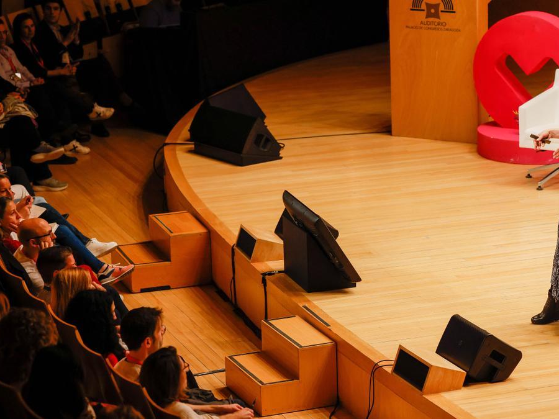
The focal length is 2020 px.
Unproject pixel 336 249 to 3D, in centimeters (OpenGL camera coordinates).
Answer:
(26, -18, -915)

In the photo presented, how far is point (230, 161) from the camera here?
13.8 meters

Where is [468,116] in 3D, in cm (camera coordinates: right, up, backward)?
(132, 65, -1409)

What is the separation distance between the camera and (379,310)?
29.6 feet

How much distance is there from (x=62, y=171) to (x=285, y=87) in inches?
133

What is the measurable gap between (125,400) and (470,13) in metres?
7.31

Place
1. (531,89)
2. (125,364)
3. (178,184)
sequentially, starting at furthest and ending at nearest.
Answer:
(531,89) > (178,184) > (125,364)

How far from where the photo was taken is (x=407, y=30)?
46.4ft

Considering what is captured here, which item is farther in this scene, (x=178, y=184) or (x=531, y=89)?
(x=531, y=89)

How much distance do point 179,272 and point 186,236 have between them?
251 mm

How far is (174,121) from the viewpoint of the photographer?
17.2 metres

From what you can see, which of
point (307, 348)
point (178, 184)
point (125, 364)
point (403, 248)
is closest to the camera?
point (125, 364)

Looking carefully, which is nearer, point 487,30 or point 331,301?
point 331,301

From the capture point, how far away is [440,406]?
7.27 metres

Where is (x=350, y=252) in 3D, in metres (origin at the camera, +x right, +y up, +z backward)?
(0.37, -0.22, -10.47)

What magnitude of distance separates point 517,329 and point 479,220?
2.63 meters

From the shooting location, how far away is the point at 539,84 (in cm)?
1678

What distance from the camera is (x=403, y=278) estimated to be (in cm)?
971

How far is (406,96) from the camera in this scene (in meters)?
14.4

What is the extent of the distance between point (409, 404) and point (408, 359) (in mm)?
188

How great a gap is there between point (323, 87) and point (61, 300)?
1045 cm

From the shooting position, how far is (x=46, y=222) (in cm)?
919
